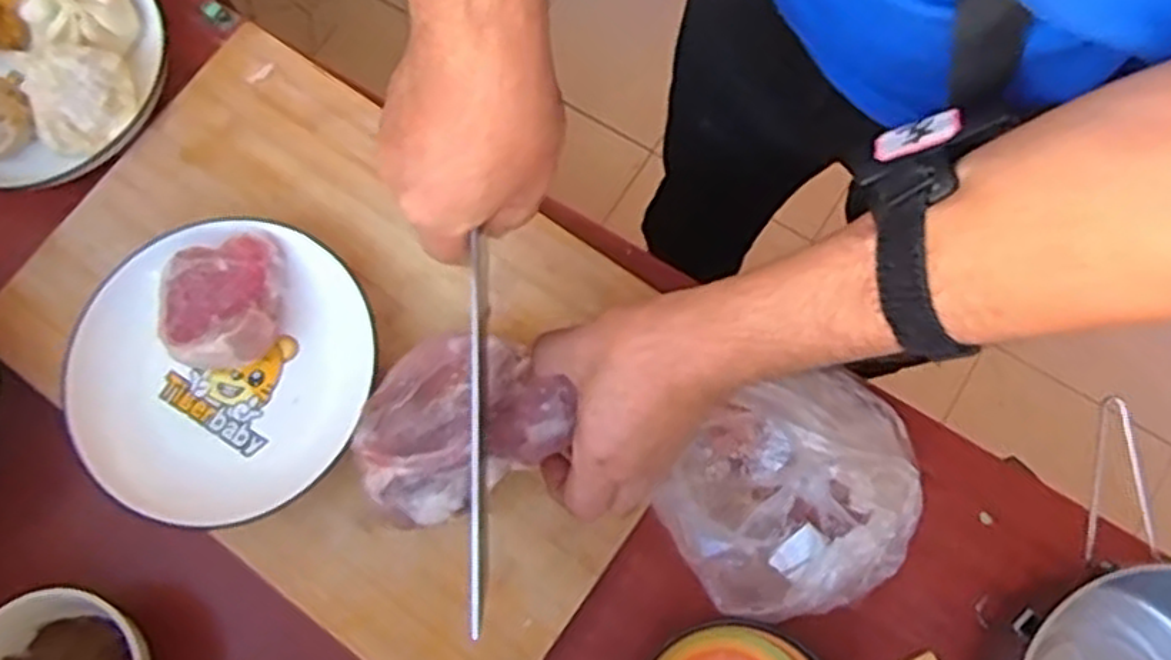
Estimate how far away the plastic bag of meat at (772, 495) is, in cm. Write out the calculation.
Edge pixels: (652, 495), (922, 495)
Actual span ≈ 15.8 cm
Span in pixels = 922 - 652 = 270 px
Focal length ≈ 890 px
Distance from the camera = focal length · actual span / span in pixels = 890 · 15.8 / 270 = 52.1 cm
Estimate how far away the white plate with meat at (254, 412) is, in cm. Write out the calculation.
Edge pixels: (61, 375), (375, 375)
Actual span ≈ 20.5 cm
Span in pixels = 375 - 61 = 314 px
Distance from the camera = focal length · actual span / span in pixels = 890 · 20.5 / 314 = 58.1 cm
